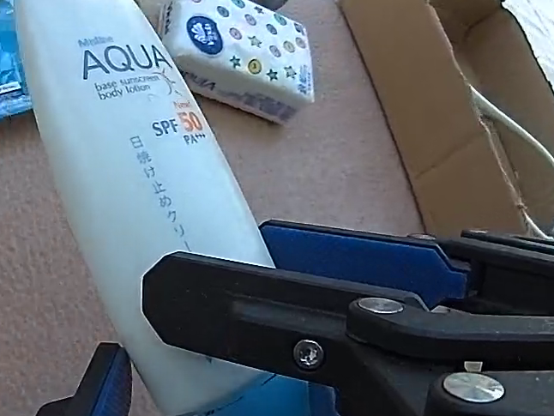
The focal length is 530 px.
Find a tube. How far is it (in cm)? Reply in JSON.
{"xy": [141, 182], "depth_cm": 11.1}
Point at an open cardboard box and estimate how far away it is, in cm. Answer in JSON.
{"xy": [466, 96], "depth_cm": 25.9}
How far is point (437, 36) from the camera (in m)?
0.273
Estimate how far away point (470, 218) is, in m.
0.263
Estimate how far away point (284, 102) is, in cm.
24.5
